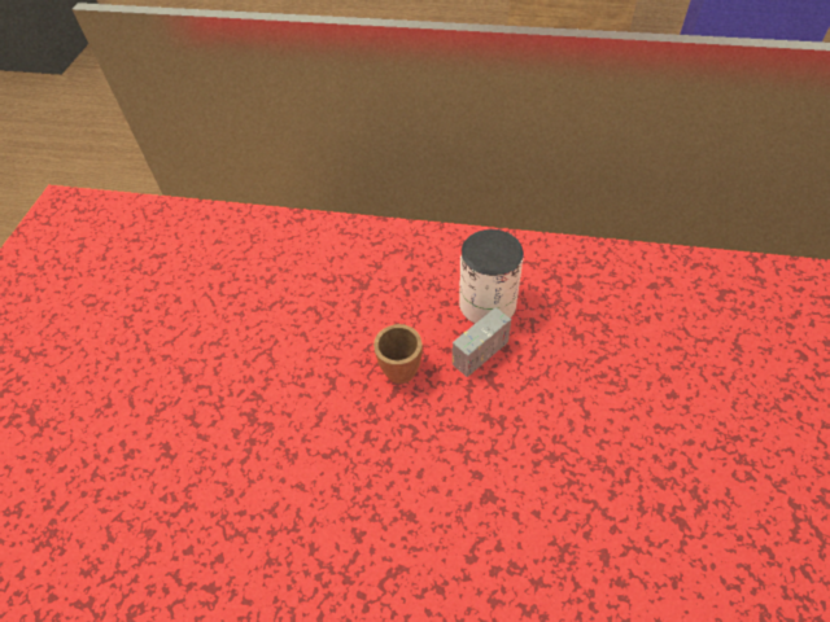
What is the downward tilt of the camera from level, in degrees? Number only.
53
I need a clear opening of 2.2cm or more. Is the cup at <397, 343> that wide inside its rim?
yes
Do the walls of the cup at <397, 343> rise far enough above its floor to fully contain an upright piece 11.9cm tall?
no
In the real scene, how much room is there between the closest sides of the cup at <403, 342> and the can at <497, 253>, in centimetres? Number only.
8.6
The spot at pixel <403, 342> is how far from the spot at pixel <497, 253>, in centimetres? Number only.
15.4
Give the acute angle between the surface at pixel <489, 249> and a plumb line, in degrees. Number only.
90
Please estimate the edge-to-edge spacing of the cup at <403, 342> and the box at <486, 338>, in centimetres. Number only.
3.6
